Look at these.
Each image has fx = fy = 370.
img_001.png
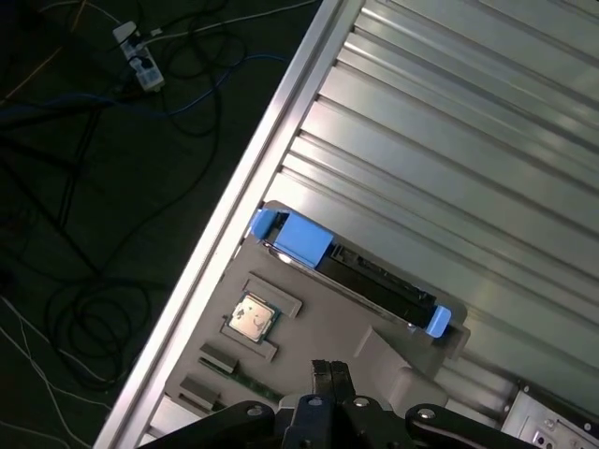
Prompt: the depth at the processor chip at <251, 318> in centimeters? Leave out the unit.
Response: 33.3

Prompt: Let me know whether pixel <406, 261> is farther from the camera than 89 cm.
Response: No.

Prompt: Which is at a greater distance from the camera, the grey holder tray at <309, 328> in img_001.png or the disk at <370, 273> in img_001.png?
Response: grey holder tray

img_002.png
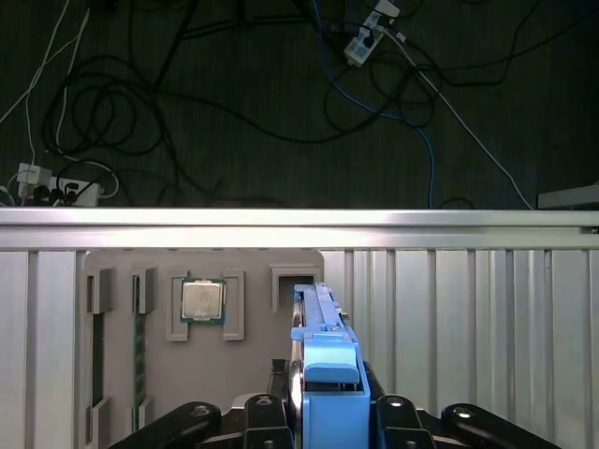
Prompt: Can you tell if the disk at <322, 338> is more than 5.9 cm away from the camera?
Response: Yes.

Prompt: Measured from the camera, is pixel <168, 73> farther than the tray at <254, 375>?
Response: Yes.

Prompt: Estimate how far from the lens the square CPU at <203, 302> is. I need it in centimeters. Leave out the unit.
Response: 31.0

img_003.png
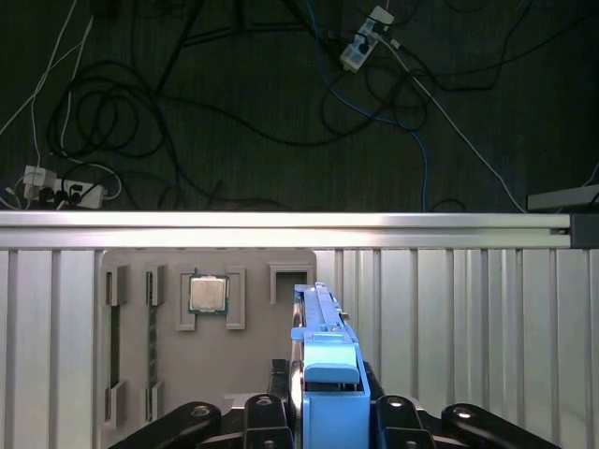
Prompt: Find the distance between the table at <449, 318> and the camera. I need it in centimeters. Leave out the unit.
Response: 39.0

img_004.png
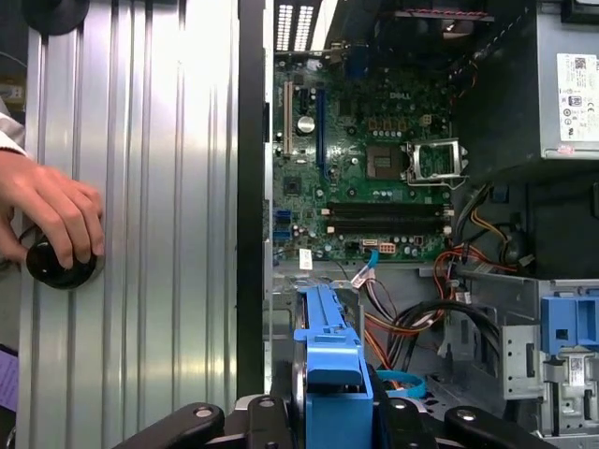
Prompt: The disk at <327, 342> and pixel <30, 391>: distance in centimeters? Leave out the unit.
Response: 45.5

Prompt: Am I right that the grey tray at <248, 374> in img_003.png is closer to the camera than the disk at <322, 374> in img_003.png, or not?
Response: No.

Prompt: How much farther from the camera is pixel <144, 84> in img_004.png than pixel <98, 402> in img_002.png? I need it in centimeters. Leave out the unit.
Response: 14.3

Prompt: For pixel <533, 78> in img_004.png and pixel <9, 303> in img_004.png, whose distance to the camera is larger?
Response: pixel <9, 303> in img_004.png

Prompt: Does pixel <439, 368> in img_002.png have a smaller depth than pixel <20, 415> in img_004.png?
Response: Yes.

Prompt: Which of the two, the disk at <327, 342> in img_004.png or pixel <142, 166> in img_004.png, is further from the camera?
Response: pixel <142, 166> in img_004.png

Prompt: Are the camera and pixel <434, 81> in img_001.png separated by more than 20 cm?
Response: Yes.

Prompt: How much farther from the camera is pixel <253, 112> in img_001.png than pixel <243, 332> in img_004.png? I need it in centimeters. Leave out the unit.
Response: 91.7

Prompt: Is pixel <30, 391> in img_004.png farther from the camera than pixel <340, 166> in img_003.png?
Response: No.

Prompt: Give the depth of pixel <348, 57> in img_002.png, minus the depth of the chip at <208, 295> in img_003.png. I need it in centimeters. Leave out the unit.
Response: 85.6

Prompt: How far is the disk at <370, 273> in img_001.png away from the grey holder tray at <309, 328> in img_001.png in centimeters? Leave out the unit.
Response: 16.2

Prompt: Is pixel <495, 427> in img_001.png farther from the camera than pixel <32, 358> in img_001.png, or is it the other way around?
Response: pixel <32, 358> in img_001.png

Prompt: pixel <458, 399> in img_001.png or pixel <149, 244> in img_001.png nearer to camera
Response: pixel <458, 399> in img_001.png

